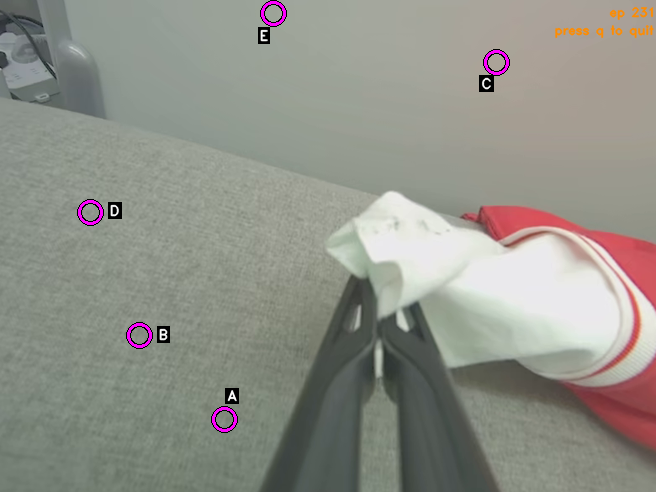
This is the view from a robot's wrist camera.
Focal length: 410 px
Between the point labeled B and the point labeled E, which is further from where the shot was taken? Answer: the point labeled E
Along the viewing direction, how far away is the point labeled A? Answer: approx. 0.122 m
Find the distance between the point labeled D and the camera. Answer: approx. 0.163 m
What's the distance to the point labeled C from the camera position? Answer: approx. 0.343 m
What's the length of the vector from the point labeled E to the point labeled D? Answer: approx. 0.272 m
